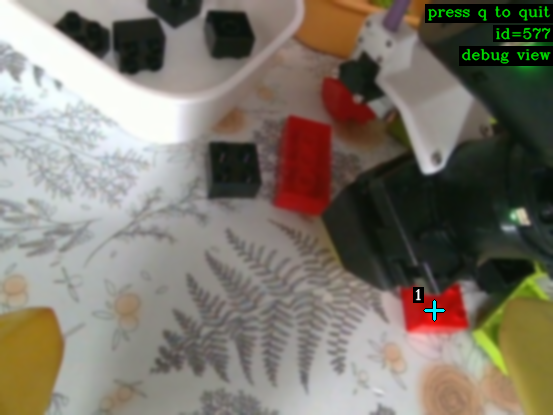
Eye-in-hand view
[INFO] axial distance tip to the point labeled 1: 127mm
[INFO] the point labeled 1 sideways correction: right 94mm
